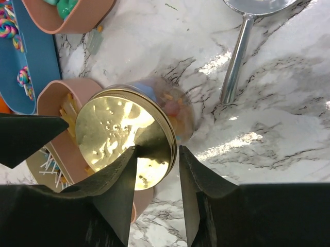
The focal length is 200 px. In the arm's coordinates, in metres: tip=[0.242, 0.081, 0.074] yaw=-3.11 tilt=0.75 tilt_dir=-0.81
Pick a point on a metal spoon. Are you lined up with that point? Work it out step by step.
Metal spoon: pixel (242, 41)
Going straight down, the gripper lands at: (158, 151)
Offset right in the picture ~ 0.043 m
Offset up in the picture ~ 0.076 m
Picture right, in the arm's axes = (cos(yaw), sin(yaw)) = (cos(-3.11), sin(-3.11)) = (-1.000, -0.032)
Picture up, in the arm's axes = (-sin(yaw), cos(yaw)) = (0.032, -1.000)
Move = offset right * picture right + offset up * picture up = 0.043 * (-1.000, -0.032) + 0.076 * (0.032, -1.000) = (-0.041, -0.077) m
Goal = tip + move = (0.242, 0.081) + (-0.041, -0.077) = (0.201, 0.004) m
Distance to move = sqrt((-0.041)**2 + (-0.077)**2) = 0.087 m
Lined up (within 0.02 m)? 0.087 >= 0.02, so no
